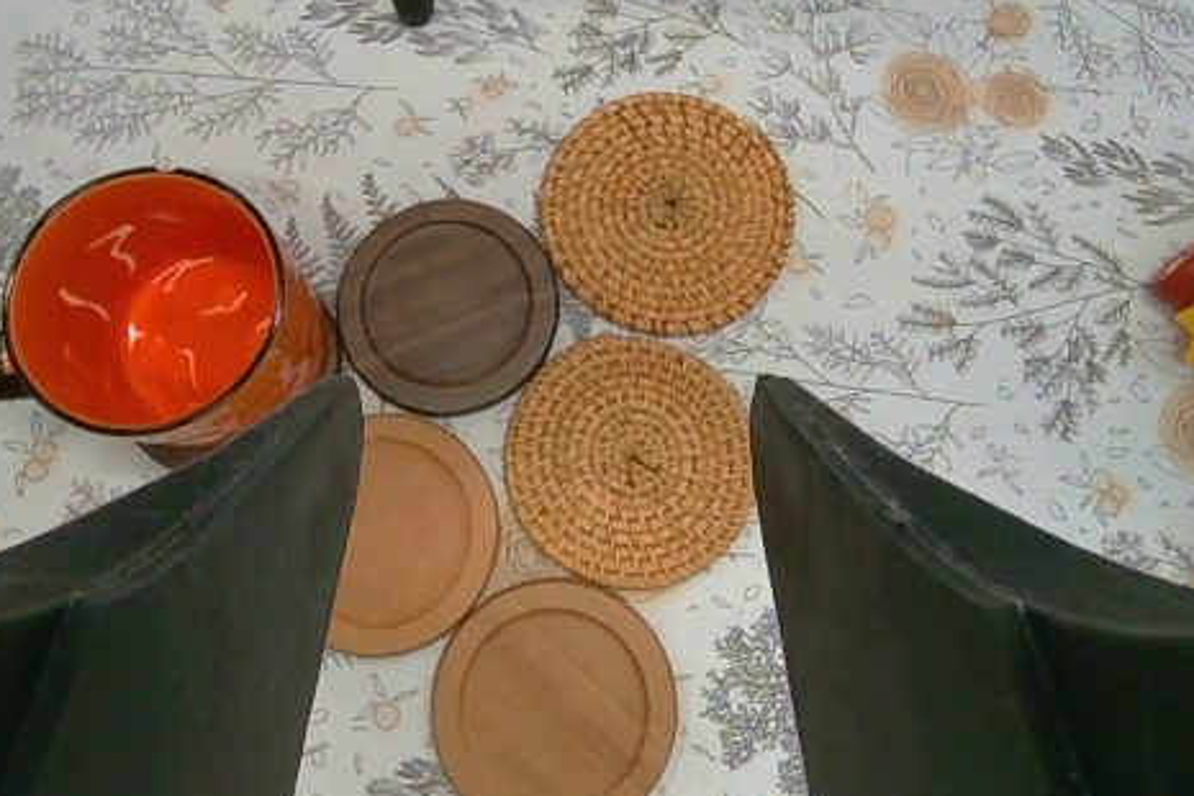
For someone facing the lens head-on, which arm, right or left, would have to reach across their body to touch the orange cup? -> Left
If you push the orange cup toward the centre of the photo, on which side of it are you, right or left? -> Left
